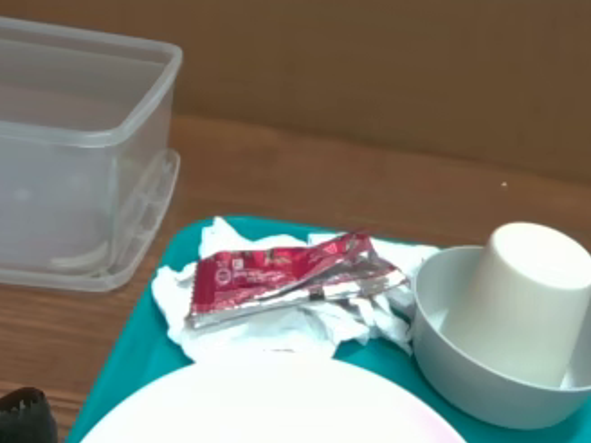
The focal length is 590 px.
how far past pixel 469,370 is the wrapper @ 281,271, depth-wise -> Roughly 5.1 cm.
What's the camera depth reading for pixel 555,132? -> Roughly 58.9 cm.
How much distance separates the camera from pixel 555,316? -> Roughly 28.7 cm.
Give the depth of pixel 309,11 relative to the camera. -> Roughly 55.3 cm.
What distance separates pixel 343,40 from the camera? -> Roughly 56.4 cm.
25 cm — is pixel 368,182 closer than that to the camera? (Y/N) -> N.
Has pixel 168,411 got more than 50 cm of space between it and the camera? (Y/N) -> N.
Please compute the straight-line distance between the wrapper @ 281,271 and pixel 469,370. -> Roughly 11.6 cm.
